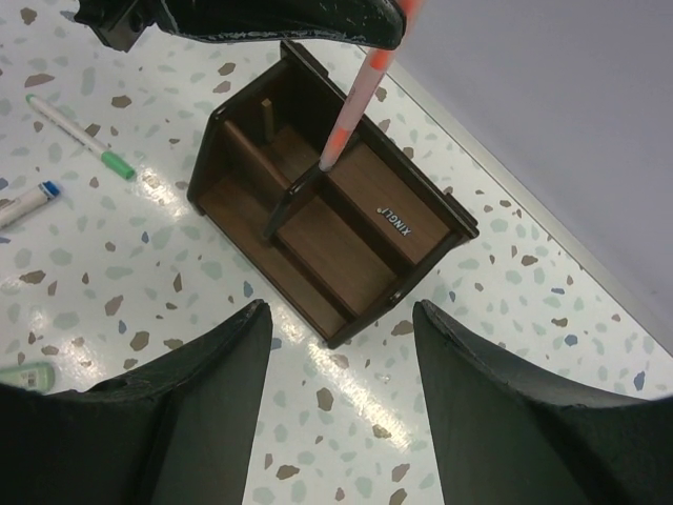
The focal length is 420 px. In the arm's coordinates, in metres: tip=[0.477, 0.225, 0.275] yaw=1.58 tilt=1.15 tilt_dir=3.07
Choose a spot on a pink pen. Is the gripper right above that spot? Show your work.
Pink pen: at (374, 67)
Where the gripper would land: (296, 347)
Offset right in the picture ≈ 0.011 m
Offset up in the picture ≈ 0.092 m
Picture right, in the arm's axes = (cos(yaw), sin(yaw)) = (cos(1.58), sin(1.58)) = (-0.009, 1.000)
Picture up, in the arm's axes = (-sin(yaw), cos(yaw)) = (-1.000, -0.009)
Move = offset right × picture right + offset up × picture up = 0.011 × (-0.009, 1.000) + 0.092 × (-1.000, -0.009) = (-0.092, 0.010) m
Target = tip + move = (0.477, 0.225) + (-0.092, 0.010) = (0.385, 0.235) m
Length of the move = √((-0.092)² + 0.010²) = 0.093 m
Lined up (within 0.02 m)? 0.093 ≥ 0.02, so no
